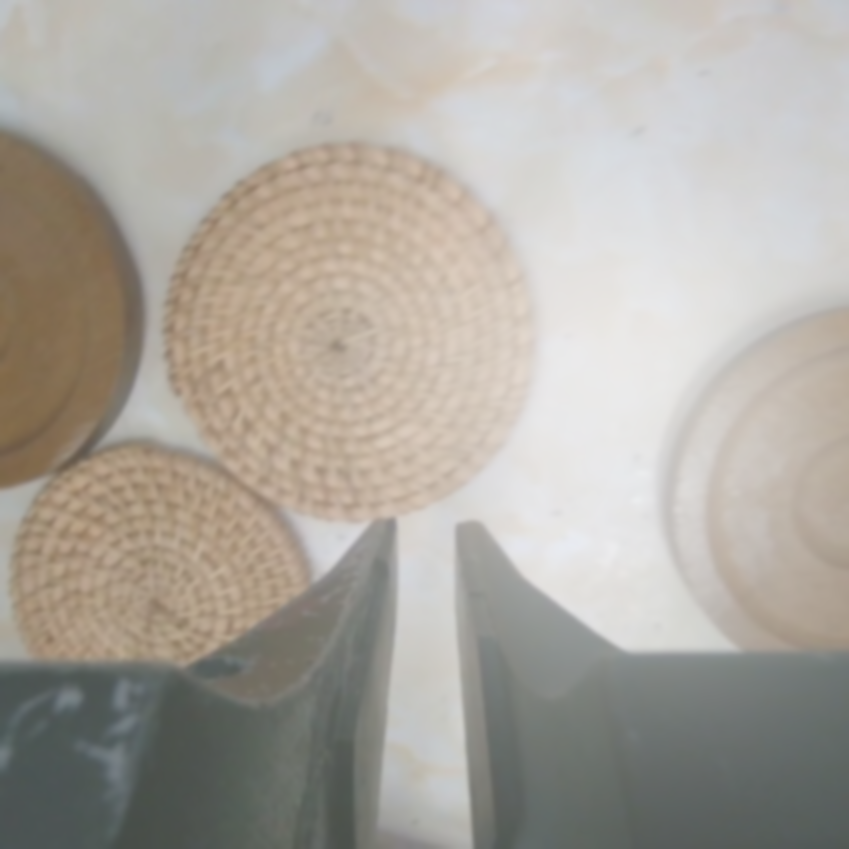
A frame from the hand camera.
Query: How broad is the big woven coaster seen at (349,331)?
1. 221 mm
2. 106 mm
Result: 2
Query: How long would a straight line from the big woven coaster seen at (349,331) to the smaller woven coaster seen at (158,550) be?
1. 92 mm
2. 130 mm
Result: 1
